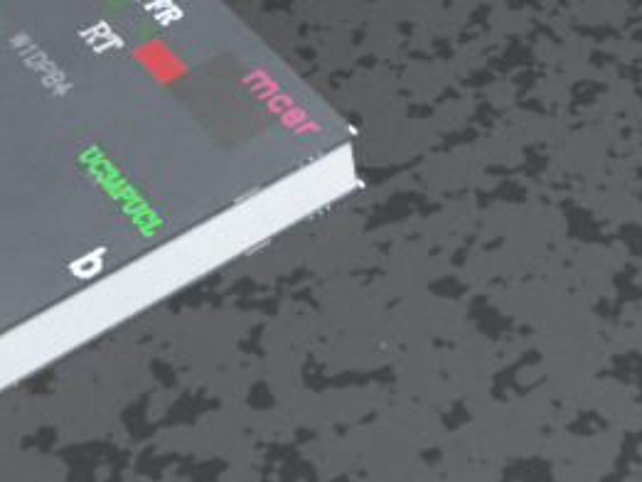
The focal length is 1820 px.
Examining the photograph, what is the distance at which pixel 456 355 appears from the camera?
0.489 m

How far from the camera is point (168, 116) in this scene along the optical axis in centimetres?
52.9

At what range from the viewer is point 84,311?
1.638ft

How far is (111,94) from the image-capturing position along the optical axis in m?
0.538

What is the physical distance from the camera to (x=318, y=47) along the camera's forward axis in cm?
57.6

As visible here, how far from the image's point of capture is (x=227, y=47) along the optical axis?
0.546 meters

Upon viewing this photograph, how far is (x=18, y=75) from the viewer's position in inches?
21.58

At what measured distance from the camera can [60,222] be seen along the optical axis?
506 millimetres
